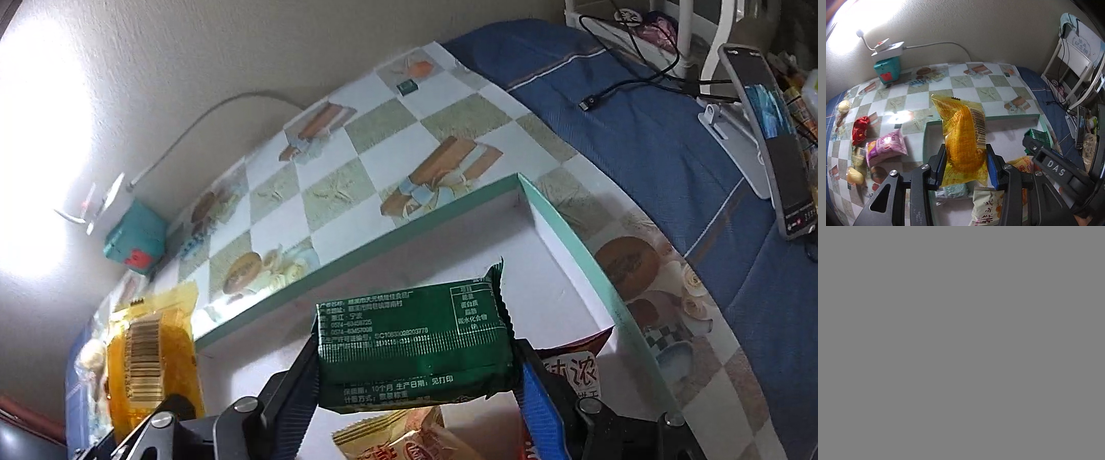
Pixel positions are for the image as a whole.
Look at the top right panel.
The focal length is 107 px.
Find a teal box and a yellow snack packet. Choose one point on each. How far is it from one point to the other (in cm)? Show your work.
Teal box: pixel (887, 69), depth ≈ 24.0 cm
Yellow snack packet: pixel (964, 132), depth ≈ 10.3 cm
Gap across the image ≈ 29.2 cm
Depth gap = 24.0 - 10.3 = 13.7 cm
Distance = sqrt(gap across the image^2 + depth gap^2) = sqrt(29.2^2 + 13.7^2) = 32.3 cm
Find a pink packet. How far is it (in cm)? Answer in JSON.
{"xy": [886, 147], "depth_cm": 14.9}
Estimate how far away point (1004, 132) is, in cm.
23.1
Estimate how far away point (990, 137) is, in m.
0.222
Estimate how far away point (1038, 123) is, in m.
0.250
